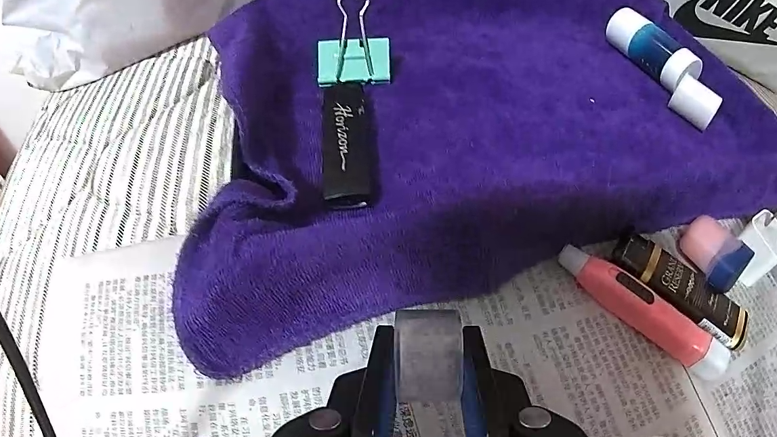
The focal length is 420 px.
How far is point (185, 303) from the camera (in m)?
0.124
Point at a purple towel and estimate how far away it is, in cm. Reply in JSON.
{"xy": [500, 141], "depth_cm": 20.7}
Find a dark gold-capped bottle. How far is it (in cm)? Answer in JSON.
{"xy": [679, 287], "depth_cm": 15.7}
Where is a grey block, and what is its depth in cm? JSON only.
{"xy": [427, 354], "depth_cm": 11.5}
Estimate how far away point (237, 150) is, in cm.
15.3
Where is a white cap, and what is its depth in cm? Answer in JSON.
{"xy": [695, 102], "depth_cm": 22.2}
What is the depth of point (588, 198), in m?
0.149
